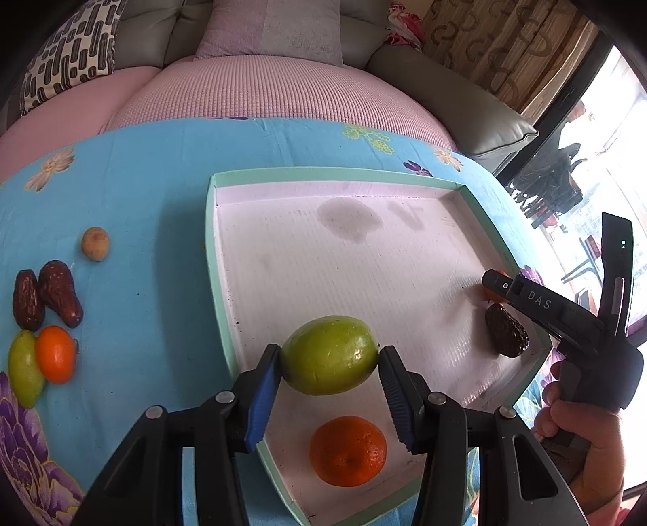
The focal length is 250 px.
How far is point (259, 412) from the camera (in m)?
0.075
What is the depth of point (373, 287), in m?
0.178
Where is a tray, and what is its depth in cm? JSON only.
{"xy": [396, 253], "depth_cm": 20.2}
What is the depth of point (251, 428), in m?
0.065
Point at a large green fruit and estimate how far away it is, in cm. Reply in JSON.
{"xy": [331, 355], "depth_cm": 10.1}
